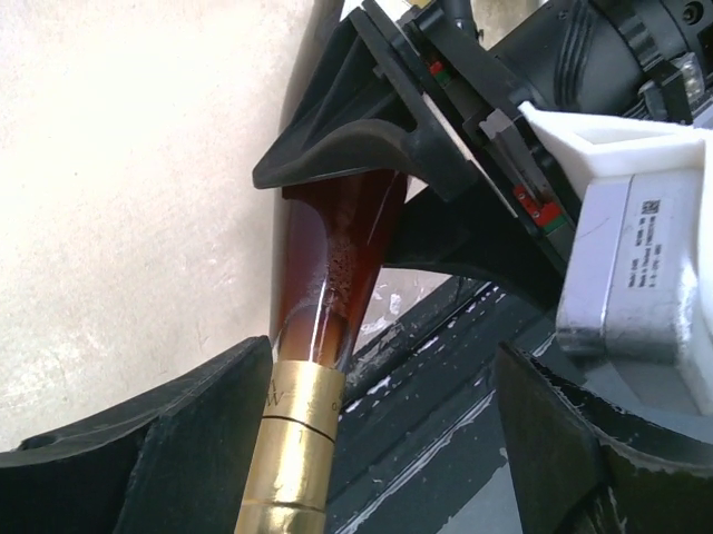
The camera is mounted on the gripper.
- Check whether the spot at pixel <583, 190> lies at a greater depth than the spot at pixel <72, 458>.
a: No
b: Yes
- b
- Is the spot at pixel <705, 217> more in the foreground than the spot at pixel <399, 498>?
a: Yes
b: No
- a
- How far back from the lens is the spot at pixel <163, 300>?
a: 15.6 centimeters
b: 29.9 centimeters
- b
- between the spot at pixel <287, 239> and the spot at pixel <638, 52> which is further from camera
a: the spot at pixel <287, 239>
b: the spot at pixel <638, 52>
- a
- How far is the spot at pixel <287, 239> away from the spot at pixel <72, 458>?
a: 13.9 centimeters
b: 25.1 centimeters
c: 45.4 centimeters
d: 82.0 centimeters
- a
